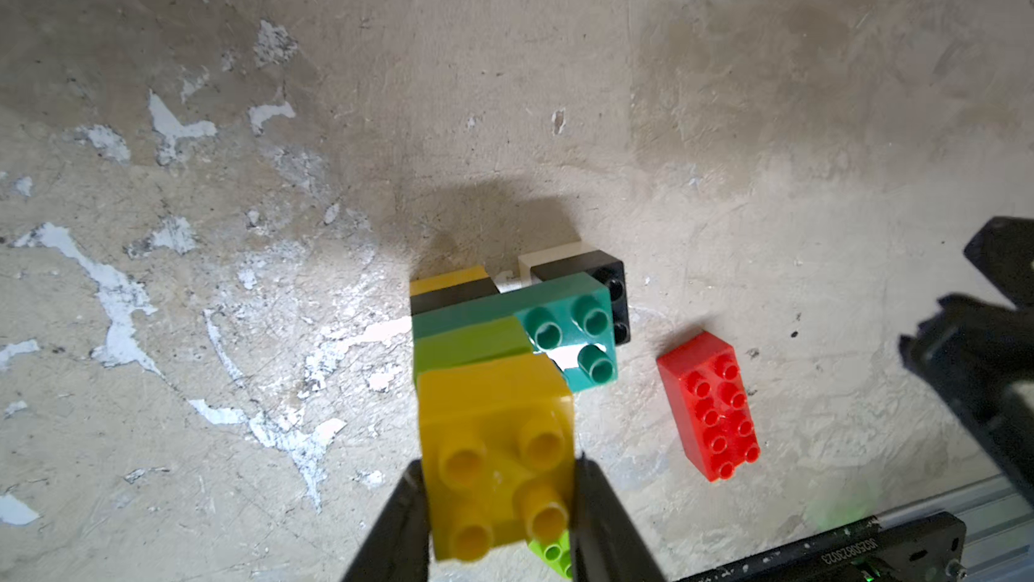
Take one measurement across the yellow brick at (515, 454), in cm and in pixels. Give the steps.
Actual span ≈ 3.0 cm
Opposite edges: (423, 467), (573, 447)
Span in the image = sqrt((573 - 423)^2 + (467 - 447)^2) = 151 px
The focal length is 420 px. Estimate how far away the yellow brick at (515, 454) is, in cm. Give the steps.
Depth = focal length * actual span / span in the image = 420 * 3.0 / 151 = 8.3 cm
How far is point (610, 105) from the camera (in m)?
0.183
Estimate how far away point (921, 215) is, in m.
0.241
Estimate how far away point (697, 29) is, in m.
0.186
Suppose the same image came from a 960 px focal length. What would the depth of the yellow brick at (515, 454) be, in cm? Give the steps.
Depth = focal length * actual span / span in the image = 960 * 3.0 / 151 = 19.1 cm
